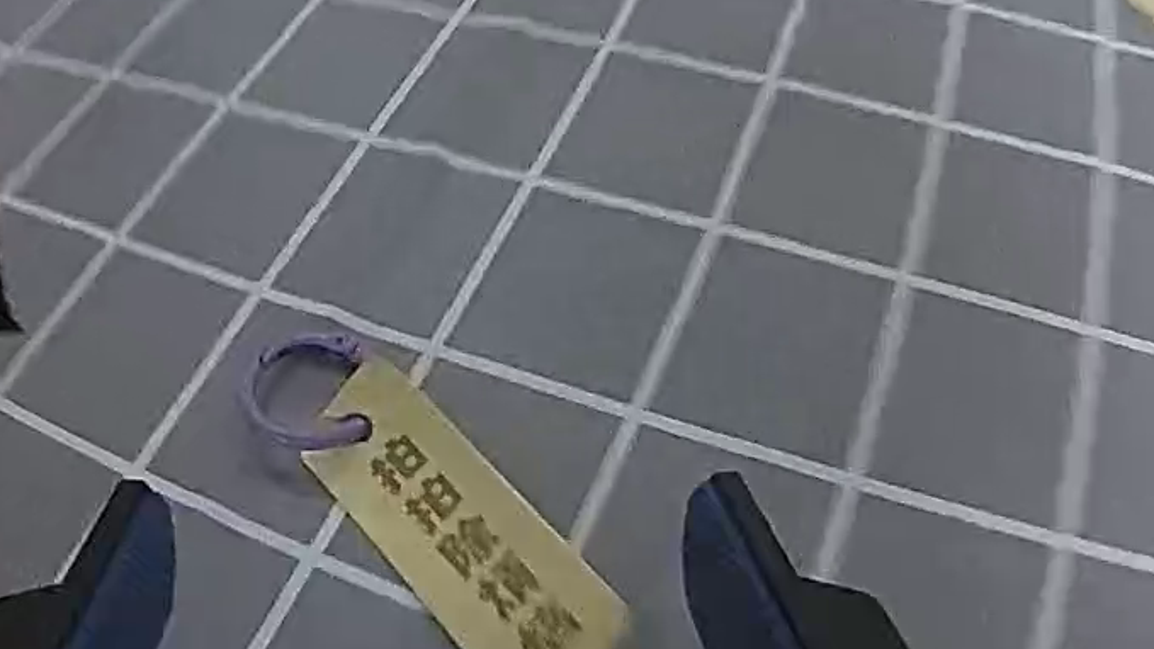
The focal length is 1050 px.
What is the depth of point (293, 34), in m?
0.22
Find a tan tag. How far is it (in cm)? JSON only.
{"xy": [475, 544], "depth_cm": 13.5}
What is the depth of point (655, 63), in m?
0.19
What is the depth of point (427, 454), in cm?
14.6
